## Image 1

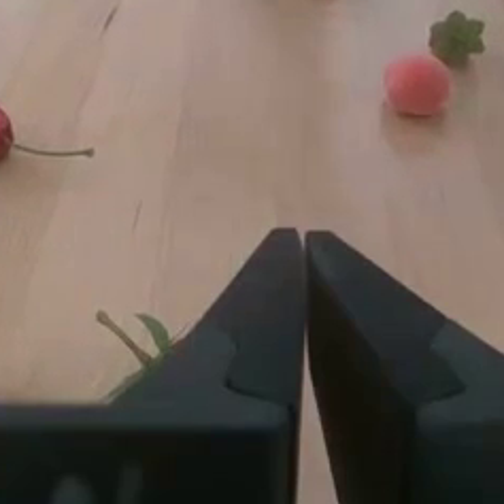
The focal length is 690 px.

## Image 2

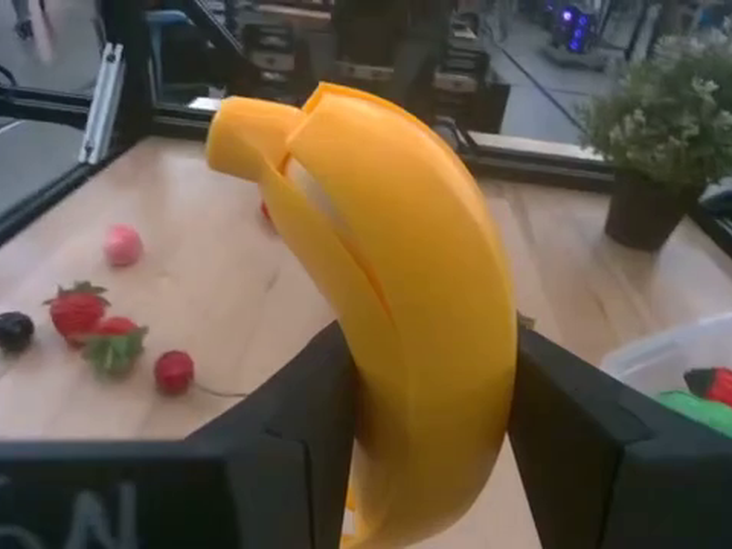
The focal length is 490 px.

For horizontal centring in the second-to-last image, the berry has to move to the left.
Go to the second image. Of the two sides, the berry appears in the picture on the left.
